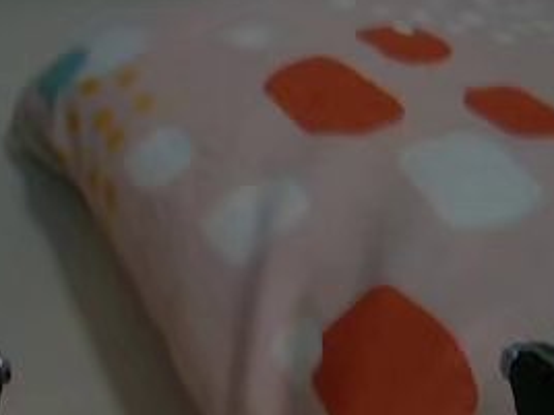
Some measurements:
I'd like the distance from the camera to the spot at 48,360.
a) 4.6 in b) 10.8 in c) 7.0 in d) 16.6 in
d
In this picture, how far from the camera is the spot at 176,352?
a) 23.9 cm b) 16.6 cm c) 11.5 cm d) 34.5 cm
d
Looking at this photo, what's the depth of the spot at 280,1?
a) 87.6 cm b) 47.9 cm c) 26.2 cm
b
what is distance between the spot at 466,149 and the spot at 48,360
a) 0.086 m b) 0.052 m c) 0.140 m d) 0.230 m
d
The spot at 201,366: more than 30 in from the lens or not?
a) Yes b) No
b
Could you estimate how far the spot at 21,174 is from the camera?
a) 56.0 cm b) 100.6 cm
a
